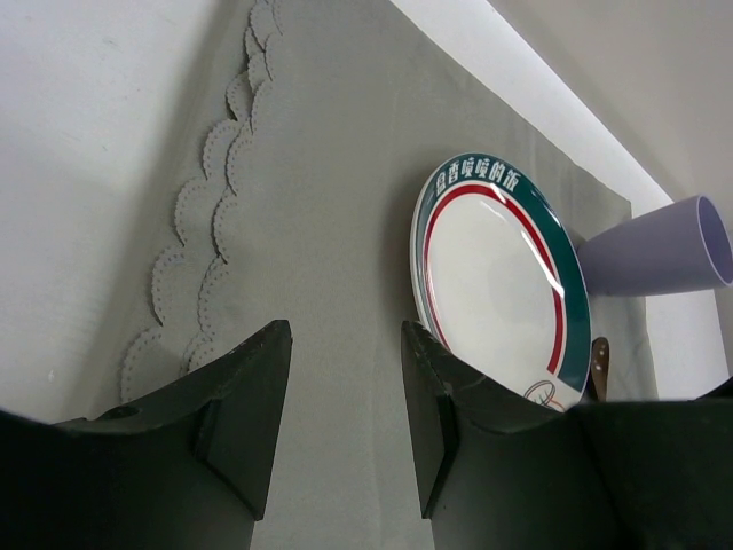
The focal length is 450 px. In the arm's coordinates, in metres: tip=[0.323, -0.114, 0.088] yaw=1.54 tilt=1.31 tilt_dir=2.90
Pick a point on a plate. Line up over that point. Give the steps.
Plate: pixel (497, 280)
Where the gripper would land: (255, 362)
Offset right in the image ~ 0.181 m
Offset up in the image ~ 0.077 m
Image right, in the arm's axes = (cos(yaw), sin(yaw)) = (cos(1.54), sin(1.54)) = (0.031, 1.000)
Image up, in the arm's axes = (-sin(yaw), cos(yaw)) = (-1.000, 0.031)
Move = offset right * image right + offset up * image up = 0.181 * (0.031, 1.000) + 0.077 * (-1.000, 0.031) = (-0.071, 0.183) m
Goal = tip + move = (0.323, -0.114) + (-0.071, 0.183) = (0.252, 0.069) m
Distance to move = sqrt((-0.071)**2 + 0.183**2) = 0.196 m
Already lined up (within 0.02 m)? 0.196 >= 0.02, so no
